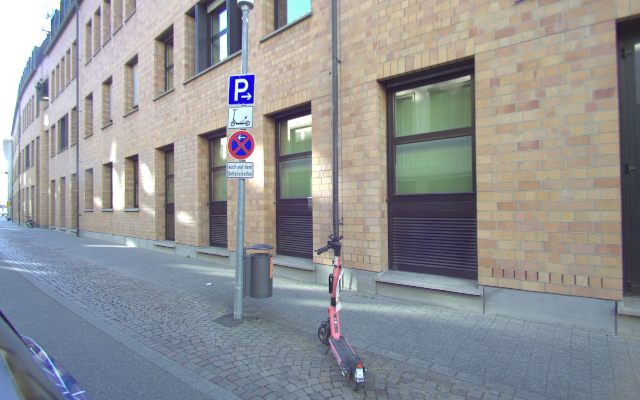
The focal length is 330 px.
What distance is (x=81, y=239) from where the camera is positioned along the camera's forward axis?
57.0 ft

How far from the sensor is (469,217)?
4991mm

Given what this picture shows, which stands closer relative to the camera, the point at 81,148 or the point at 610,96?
the point at 610,96

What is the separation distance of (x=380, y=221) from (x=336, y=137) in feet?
5.32

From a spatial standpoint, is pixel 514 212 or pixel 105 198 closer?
pixel 514 212

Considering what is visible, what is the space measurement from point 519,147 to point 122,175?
1421cm

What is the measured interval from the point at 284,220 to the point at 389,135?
313 cm

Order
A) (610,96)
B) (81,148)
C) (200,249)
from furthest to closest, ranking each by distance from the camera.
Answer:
(81,148) → (200,249) → (610,96)

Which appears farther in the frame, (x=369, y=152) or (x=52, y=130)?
(x=52, y=130)

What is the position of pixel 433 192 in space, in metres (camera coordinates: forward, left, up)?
(5.26, -1.87, 0.10)

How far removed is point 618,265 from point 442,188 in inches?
90.9

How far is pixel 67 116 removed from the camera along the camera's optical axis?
2071 centimetres

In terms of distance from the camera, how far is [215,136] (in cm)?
933

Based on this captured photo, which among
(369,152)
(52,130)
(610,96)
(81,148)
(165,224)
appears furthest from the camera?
(52,130)

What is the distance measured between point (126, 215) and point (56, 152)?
1367cm

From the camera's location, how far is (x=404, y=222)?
220 inches

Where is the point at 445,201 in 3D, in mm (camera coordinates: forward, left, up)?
(5196, -2032, -35)

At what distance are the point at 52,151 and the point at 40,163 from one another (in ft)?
9.17

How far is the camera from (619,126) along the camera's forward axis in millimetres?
3728

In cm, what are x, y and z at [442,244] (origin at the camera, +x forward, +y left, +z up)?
(520, -199, -69)

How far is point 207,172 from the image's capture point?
9719 mm

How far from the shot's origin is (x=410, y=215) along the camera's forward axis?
5524 mm

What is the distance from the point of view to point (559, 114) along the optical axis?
404cm
